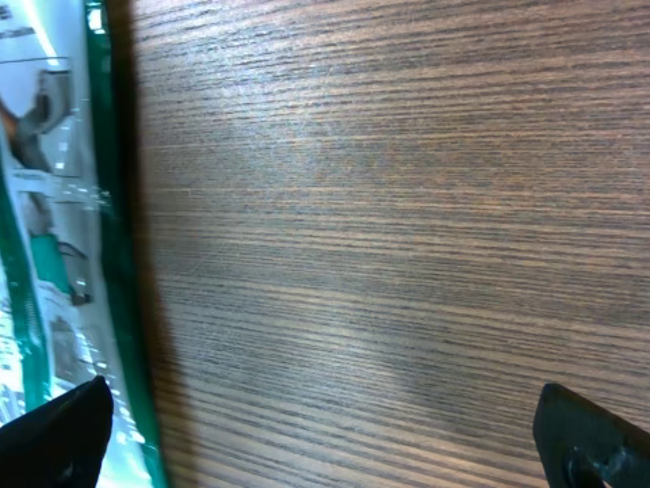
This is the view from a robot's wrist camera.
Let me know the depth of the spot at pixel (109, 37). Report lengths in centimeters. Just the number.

14.5

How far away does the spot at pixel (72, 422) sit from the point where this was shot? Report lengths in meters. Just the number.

0.080

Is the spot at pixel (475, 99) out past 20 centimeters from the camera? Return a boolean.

False

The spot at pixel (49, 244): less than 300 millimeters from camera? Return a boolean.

True

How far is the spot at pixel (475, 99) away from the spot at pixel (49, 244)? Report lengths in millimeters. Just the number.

166

